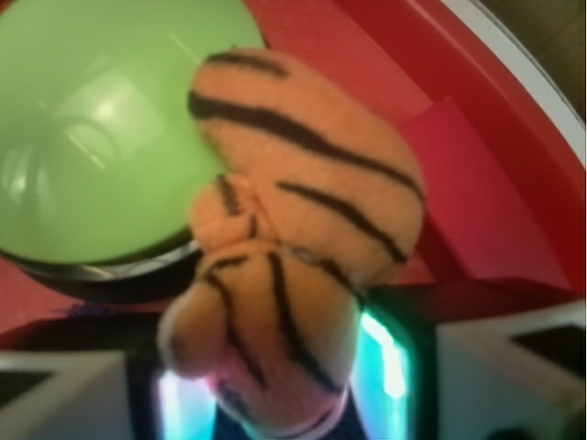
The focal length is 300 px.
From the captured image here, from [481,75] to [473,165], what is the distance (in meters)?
0.030

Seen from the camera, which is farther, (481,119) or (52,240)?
(481,119)

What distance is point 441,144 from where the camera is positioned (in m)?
0.082

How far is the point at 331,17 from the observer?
10.4 cm

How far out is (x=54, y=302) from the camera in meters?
0.080

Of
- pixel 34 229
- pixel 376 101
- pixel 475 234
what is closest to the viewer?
pixel 34 229

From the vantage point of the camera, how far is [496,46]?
11.4 centimetres

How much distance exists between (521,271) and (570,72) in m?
0.108

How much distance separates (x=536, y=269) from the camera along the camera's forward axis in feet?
0.262

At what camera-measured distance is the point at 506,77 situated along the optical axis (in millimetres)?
86

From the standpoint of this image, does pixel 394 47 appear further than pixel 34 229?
Yes

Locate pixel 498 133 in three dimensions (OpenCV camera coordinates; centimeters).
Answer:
(6.9, -2.9, 9.1)

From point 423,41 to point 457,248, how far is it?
67 mm

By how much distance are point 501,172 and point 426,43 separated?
0.047m

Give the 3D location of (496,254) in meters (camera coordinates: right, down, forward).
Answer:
(0.059, 0.008, 0.079)

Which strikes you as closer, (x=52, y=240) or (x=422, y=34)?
(x=52, y=240)

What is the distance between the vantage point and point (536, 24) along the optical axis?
0.116 m

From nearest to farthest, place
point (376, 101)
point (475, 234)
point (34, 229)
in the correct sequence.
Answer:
point (34, 229) → point (475, 234) → point (376, 101)

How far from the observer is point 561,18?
0.352ft

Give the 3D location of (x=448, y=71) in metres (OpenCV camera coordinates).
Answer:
(0.054, -0.049, 0.092)

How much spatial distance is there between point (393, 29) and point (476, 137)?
4.7 centimetres

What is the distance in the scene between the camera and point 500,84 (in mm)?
85

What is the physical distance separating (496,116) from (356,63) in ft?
0.158
